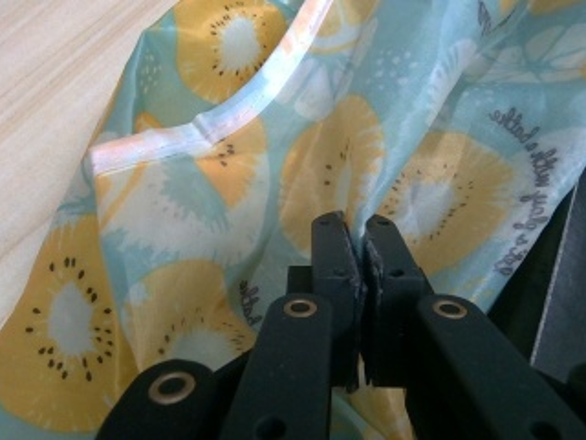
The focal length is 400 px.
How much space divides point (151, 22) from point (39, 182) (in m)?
0.079

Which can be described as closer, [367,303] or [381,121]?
[367,303]

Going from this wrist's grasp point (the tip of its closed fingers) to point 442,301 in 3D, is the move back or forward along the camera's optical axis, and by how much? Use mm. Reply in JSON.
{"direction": "back", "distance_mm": 41}

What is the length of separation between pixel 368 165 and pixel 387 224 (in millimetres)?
17

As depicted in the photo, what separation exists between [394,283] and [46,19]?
0.172m

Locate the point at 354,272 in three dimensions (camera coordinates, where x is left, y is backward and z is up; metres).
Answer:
(-0.012, -0.079, -0.010)

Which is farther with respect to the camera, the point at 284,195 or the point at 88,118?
the point at 88,118

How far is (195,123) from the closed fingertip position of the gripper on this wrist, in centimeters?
6.1

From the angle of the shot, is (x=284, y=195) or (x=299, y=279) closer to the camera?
(x=299, y=279)

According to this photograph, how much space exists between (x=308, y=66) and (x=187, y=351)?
10.5cm

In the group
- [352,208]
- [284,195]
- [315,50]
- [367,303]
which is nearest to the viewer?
[367,303]

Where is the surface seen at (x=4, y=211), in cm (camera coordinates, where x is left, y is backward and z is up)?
(9.4, -13.5, 0.3)

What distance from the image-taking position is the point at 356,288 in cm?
7.8

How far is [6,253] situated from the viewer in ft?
0.428

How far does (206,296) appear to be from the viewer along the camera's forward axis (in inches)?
4.12

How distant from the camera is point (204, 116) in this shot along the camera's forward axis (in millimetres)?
127

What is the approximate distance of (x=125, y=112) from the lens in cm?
12.0

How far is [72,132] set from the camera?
14.7 centimetres

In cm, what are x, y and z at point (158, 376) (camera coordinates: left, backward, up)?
(2.0, -6.1, -2.4)

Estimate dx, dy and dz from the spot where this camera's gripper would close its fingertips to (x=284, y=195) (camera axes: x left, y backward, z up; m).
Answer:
(0.018, -0.012, 0.015)

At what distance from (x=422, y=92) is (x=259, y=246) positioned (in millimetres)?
64

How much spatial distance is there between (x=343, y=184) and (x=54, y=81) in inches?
4.66

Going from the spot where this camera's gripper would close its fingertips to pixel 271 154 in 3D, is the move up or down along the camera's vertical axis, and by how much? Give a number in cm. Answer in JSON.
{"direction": "up", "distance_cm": 2.9}

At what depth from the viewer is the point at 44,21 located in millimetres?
162

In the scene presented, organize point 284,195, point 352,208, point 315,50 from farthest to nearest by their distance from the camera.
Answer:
point 315,50 → point 284,195 → point 352,208

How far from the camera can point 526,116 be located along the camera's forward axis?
13.1 cm

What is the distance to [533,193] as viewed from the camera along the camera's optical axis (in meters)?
0.112
